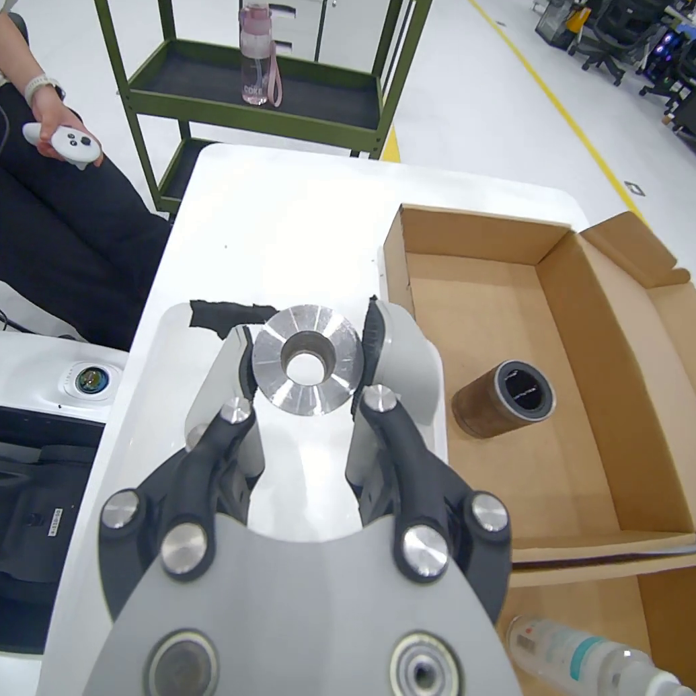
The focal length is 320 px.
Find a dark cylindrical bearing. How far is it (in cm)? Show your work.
Location: (487, 411)
Edges: (458, 423), (546, 379)
Size in the image = sqrt((546 - 458)^2 + (423 - 379)^2) = 98 px
Actual size ≈ 8.3 cm
Distance = focal length * actual size / size in the image = 320 * 8.3 / 98 = 27.1 cm
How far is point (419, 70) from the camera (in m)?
2.030
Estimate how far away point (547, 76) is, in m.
2.340
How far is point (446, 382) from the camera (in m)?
0.316
